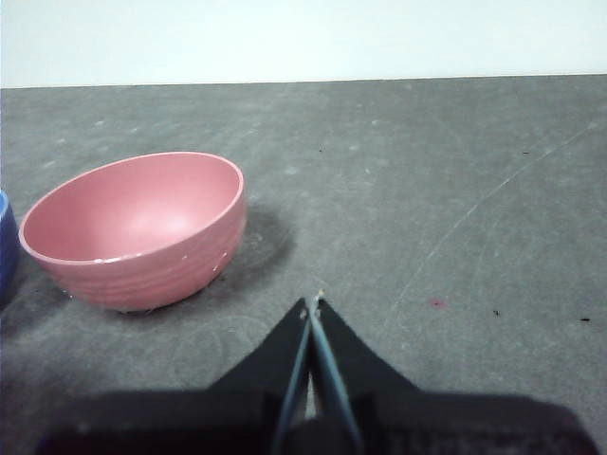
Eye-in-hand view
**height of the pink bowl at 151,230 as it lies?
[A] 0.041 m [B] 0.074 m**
B

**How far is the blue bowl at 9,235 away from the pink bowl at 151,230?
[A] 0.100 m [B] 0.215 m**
A

